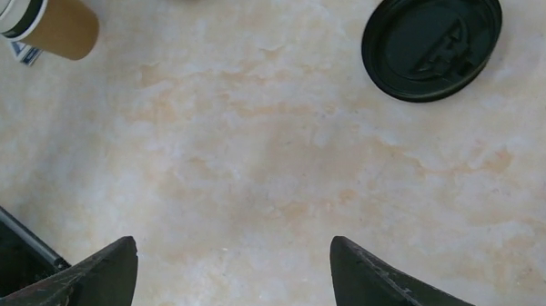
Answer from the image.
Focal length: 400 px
Query: How much lateral travel brings the tool tip in line with the cup at pixel (63, 28)? Use a full sentence.
Result: The left-right offset of the cup at pixel (63, 28) with respect to the end effector is 20.5 centimeters left.
Query: How far are the fingers' ends from the black lid at pixel (432, 30)? Use a full sentence.
Result: From the fingertips, the distance to the black lid at pixel (432, 30) comes to 24.8 centimeters.
Query: Along the gripper's pointing direction, would the cup at pixel (63, 28) lie beyond a 20 centimeters advance? (Y/N)
Result: Y
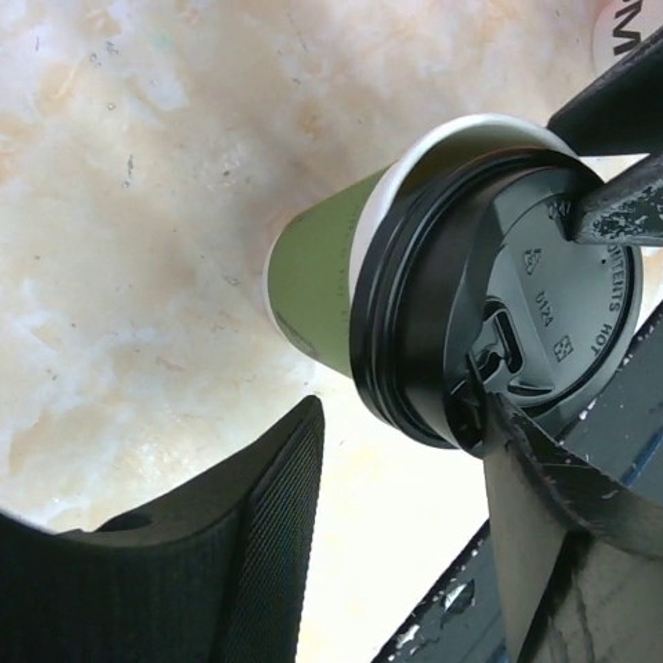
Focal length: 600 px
Query: How much lateral travel brings the tool tip in line with the lid at pixel (496, 304)? Use a full sentence.
Result: The left-right offset of the lid at pixel (496, 304) with respect to the end effector is 2.3 centimeters right.
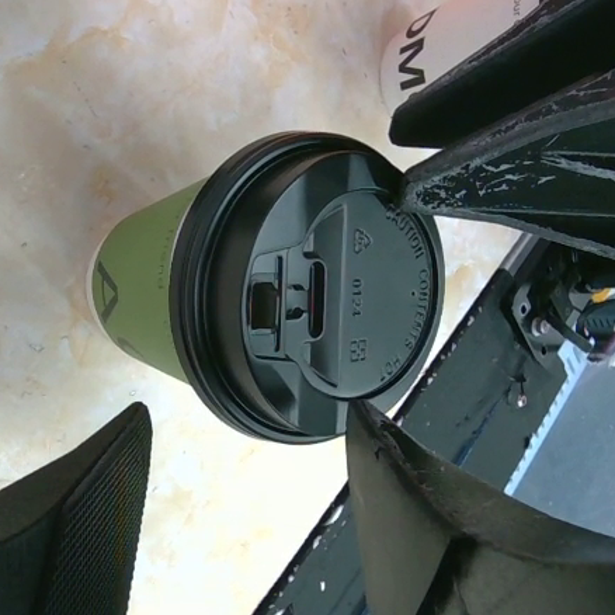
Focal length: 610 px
Query: How much lateral travel brings the tool tip in line with the cup at pixel (455, 28)? Use a full sentence.
Result: The left-right offset of the cup at pixel (455, 28) with respect to the end effector is 10.0 centimeters right.
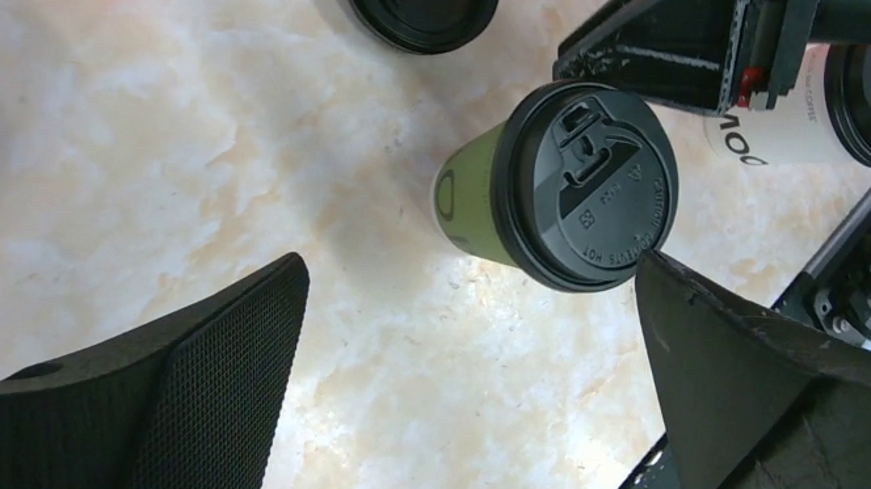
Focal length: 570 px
Query: How much lateral travel brings the tool tip in line with the cup at pixel (857, 116)? Use a full sentence.
Result: The left-right offset of the cup at pixel (857, 116) with respect to the end effector is 22.2 centimeters right.
